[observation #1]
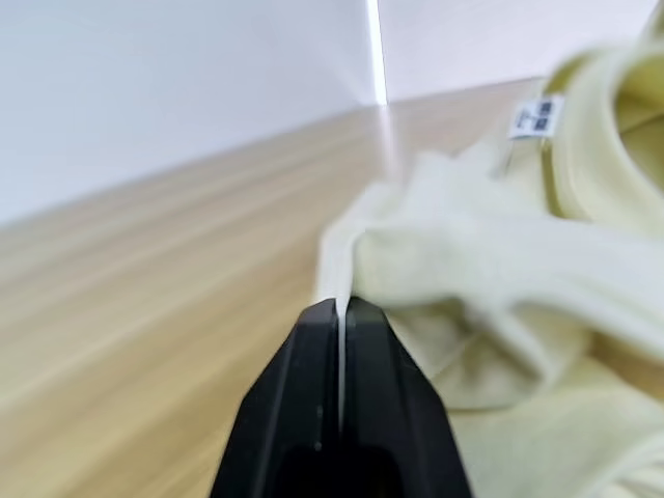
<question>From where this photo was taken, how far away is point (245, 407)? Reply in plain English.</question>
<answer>Point (245, 407) lies at roughly 62 mm from the camera.</answer>
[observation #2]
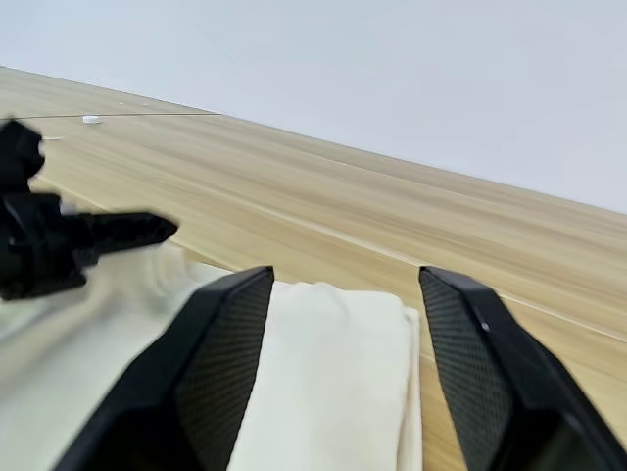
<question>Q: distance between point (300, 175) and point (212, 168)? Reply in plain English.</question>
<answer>In the real scene, point (300, 175) and point (212, 168) are separated by 141 mm, point to point.</answer>
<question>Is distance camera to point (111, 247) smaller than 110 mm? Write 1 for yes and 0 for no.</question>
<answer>0</answer>
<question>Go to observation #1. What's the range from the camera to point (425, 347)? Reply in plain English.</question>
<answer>The z-distance from the camera to point (425, 347) is 95 mm.</answer>
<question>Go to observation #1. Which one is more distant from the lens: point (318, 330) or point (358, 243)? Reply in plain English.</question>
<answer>Of point (318, 330) and point (358, 243), the more remote from the camera is point (358, 243).</answer>
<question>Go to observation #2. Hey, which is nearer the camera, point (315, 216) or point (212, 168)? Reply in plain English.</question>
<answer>Between point (315, 216) and point (212, 168), the lens is nearest to point (315, 216).</answer>
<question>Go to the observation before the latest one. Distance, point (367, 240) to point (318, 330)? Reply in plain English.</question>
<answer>Taking depth into account, point (367, 240) and point (318, 330) are 39 mm apart.</answer>
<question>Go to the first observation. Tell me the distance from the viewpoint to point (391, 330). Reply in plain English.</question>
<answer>Point (391, 330) has a depth from the camera of 76 mm.</answer>
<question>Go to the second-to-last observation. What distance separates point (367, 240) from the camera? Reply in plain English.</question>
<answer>The range from the camera to point (367, 240) is 102 mm.</answer>
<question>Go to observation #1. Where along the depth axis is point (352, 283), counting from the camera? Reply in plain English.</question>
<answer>The camera is separated from point (352, 283) by 91 mm.</answer>
